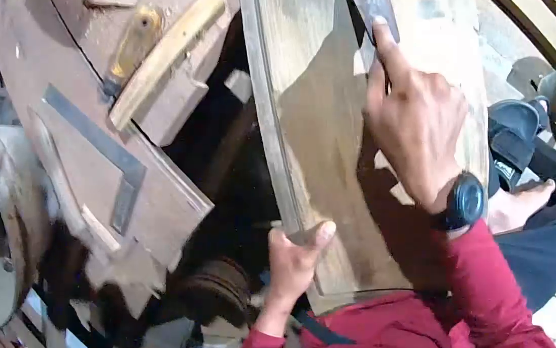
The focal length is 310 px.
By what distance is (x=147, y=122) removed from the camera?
368mm

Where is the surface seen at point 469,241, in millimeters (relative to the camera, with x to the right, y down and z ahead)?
(183, 69, 258)

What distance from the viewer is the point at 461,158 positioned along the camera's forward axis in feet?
1.089

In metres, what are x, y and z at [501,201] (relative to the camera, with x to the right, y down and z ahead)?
(0.388, 0.054, 0.444)

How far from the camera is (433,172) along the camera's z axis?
9.68 inches

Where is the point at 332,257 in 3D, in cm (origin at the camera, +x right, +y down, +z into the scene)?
(6.7, 10.8, 38.7)

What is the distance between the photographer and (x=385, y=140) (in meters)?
0.253

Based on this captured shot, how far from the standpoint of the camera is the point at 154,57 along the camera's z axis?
32.8 centimetres

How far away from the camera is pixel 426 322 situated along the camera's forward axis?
0.369 metres

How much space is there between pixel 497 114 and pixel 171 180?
0.505 m

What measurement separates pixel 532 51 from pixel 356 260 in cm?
119.4

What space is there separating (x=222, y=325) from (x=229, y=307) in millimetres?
77

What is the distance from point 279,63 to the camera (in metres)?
0.317

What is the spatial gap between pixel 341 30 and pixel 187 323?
0.887 m

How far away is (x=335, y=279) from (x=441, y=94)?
280 millimetres

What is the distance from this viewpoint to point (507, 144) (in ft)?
1.364

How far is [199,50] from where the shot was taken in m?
0.338
